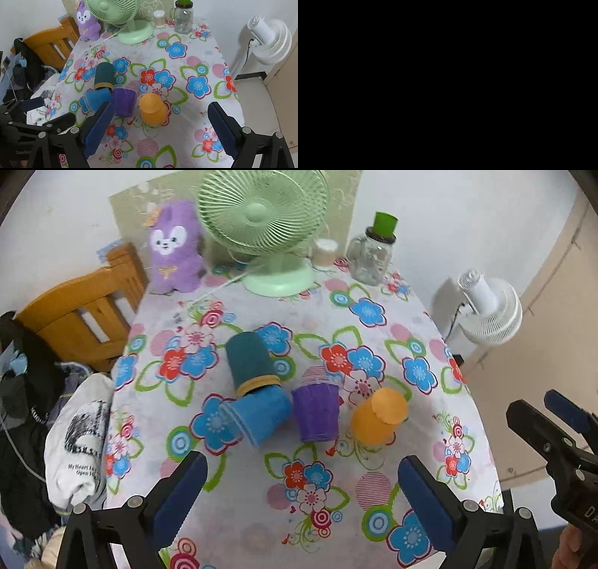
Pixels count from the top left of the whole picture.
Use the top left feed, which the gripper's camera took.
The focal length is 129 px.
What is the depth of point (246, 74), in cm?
112.5
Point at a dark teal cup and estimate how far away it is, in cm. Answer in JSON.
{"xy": [103, 77], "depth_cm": 37.9}
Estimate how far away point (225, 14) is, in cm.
61.3
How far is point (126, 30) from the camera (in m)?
0.57
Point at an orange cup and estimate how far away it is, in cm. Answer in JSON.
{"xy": [151, 108], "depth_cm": 27.7}
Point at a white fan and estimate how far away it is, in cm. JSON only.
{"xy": [267, 42], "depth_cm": 49.6}
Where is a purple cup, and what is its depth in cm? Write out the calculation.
Position in the image: (123, 102)
Endpoints: (112, 101), (135, 103)
Size in pixels = √((135 − 112)² + (103 − 101)²) = 23 px
Physical size ≈ 6.1 cm
Depth = focal length × physical size ÷ size in pixels = 129 × 6.1 ÷ 23 = 34.2 cm
